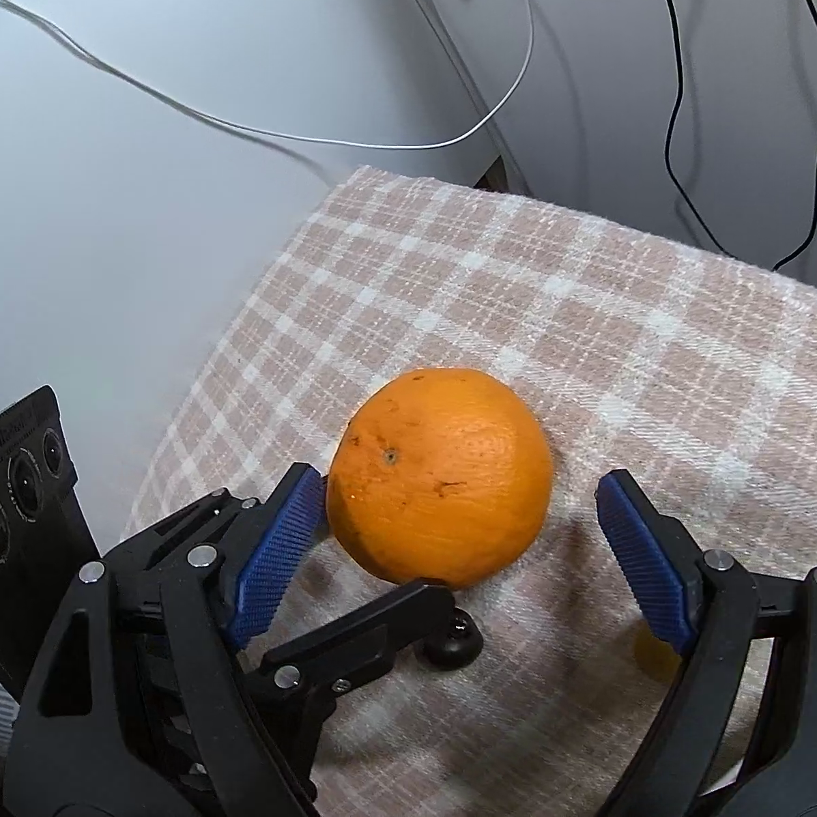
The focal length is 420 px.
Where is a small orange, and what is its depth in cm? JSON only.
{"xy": [442, 470], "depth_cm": 10.4}
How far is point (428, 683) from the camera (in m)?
0.123
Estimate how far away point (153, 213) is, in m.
0.215
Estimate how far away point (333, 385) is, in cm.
20.6
